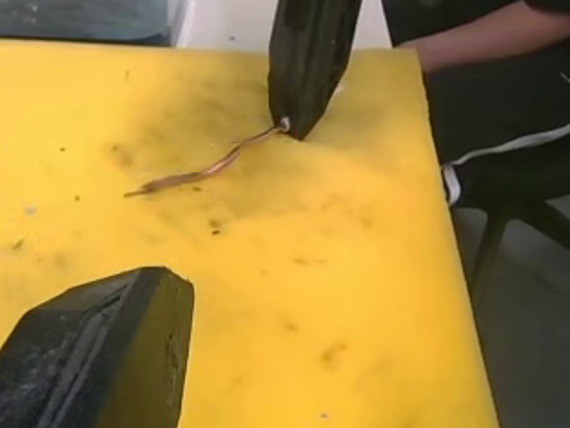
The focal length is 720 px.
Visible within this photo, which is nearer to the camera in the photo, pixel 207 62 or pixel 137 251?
pixel 137 251

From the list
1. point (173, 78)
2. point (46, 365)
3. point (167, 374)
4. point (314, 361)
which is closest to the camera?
point (46, 365)

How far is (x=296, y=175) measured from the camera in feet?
0.986

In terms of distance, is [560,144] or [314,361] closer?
[314,361]

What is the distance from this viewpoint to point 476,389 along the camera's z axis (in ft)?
0.704

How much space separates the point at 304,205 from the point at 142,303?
0.204m

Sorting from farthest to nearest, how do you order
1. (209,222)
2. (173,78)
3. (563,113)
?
(563,113) > (173,78) > (209,222)

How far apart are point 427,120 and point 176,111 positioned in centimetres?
11.6

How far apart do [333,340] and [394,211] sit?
7.4 centimetres

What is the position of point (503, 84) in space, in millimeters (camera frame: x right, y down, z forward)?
(284, -170, 914)

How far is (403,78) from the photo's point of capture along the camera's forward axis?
36.8cm

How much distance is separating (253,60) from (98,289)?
0.307 meters

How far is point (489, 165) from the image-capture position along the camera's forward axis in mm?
1004

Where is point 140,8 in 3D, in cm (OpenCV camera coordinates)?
(-7.8, -11.3, 40.3)

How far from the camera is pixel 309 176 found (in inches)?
11.80

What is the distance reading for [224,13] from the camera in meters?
0.457

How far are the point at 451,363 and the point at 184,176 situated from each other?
0.134 meters

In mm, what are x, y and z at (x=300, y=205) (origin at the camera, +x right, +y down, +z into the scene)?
(6, -4, 284)

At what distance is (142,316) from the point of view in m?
0.080

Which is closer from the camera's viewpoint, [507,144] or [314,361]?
[314,361]

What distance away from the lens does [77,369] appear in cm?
6.9

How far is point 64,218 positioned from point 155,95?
0.095 meters

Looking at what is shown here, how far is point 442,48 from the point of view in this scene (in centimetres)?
91.4
